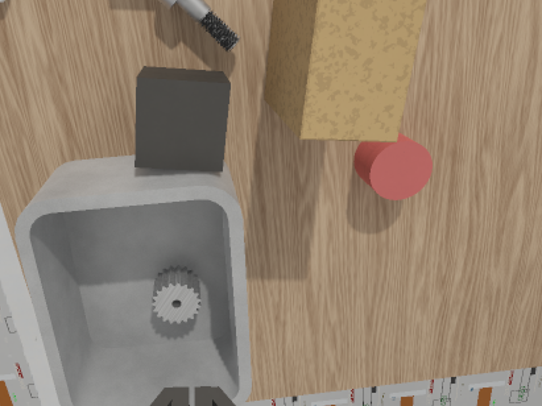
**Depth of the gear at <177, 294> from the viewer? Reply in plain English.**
In camera coordinates, the gear at <177, 294> has a depth of 0.305 metres.

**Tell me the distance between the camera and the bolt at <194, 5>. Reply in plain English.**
In this image, the depth of the bolt at <194, 5> is roughly 0.243 metres.

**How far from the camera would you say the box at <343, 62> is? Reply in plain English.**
The box at <343, 62> has a depth from the camera of 0.193 metres.

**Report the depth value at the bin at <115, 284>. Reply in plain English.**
The image puts the bin at <115, 284> at a depth of 0.319 metres.

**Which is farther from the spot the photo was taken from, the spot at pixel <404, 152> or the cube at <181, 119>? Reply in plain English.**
Between the spot at pixel <404, 152> and the cube at <181, 119>, the more distant from the lens is the spot at pixel <404, 152>.

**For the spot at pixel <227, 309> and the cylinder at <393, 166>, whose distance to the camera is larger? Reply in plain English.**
Comparing the cylinder at <393, 166> and the spot at pixel <227, 309>, the more distant object is the spot at pixel <227, 309>.

